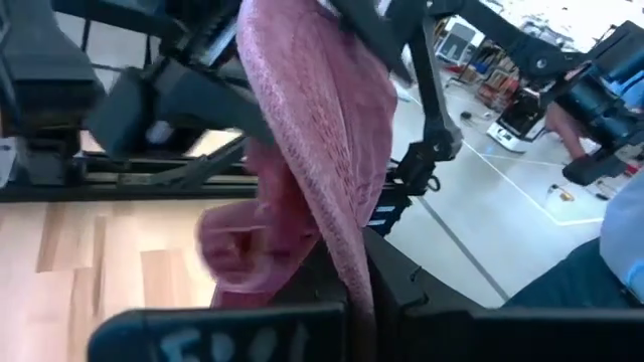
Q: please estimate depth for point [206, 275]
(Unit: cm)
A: About 37.1 centimeters.
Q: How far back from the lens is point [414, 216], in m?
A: About 2.275 meters.
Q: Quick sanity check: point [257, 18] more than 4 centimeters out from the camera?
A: Yes.
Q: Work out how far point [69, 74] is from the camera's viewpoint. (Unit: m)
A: About 0.301 meters.
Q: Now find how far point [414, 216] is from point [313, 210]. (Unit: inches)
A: About 90.5 inches.
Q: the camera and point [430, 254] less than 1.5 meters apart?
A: No.
